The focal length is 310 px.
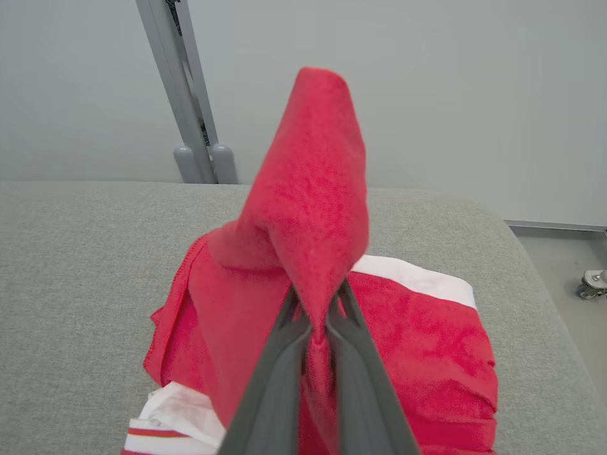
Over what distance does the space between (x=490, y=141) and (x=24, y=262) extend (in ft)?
2.290

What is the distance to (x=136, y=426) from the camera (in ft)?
0.620

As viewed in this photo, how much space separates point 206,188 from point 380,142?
359mm

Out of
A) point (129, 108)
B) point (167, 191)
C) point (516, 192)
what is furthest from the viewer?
point (516, 192)

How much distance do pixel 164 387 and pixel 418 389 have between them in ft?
0.541

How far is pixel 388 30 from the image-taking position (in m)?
0.445

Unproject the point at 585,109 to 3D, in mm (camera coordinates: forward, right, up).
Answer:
(502, 480, 202)

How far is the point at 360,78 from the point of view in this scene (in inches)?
19.71

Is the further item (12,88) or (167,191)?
(12,88)

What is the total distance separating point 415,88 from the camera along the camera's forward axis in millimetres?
507

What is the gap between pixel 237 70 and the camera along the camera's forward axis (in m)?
0.506

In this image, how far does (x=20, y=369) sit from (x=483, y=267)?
0.396 metres

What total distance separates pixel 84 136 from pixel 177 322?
0.538 meters

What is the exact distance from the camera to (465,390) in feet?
0.643

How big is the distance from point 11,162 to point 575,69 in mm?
1034

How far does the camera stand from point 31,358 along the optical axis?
229 mm

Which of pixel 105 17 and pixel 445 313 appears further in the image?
pixel 105 17

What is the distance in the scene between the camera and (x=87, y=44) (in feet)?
1.532

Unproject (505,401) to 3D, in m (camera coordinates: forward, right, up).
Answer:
(0.222, 0.148, -0.128)

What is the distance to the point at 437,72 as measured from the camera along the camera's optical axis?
0.483m

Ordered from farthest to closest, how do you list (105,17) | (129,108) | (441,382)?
(129,108), (105,17), (441,382)

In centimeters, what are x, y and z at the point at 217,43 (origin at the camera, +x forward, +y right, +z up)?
(47.4, -13.1, 27.9)
